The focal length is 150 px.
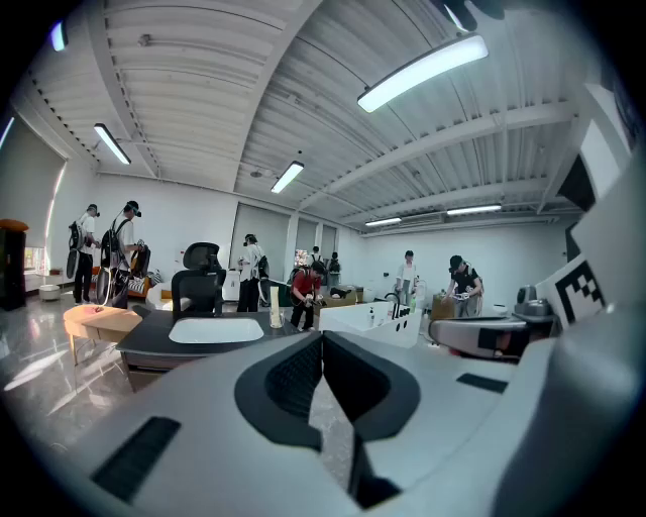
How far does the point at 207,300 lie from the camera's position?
895 millimetres

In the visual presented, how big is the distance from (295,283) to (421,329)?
107.03 inches

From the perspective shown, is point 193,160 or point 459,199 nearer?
point 193,160

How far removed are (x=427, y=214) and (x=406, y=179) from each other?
65.89 inches

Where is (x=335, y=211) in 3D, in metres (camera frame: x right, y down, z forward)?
(0.406, -1.487, 4.738)

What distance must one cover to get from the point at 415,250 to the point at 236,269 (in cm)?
512.7

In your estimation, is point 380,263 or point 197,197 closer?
point 197,197

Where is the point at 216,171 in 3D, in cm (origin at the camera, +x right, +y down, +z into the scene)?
(-226.8, -185.6, 260.4)

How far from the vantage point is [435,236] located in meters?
3.83

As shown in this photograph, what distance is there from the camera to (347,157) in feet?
7.33

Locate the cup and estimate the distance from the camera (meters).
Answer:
(274,319), 0.783 meters

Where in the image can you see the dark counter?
(150, 349)

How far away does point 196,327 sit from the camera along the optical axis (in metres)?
0.66

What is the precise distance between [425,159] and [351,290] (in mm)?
2921

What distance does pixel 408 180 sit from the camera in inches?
101.78

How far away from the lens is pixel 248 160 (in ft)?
7.83

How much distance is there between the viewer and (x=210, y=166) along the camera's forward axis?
2.42 meters

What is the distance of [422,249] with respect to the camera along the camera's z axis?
411.6cm

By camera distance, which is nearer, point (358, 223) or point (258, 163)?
point (258, 163)
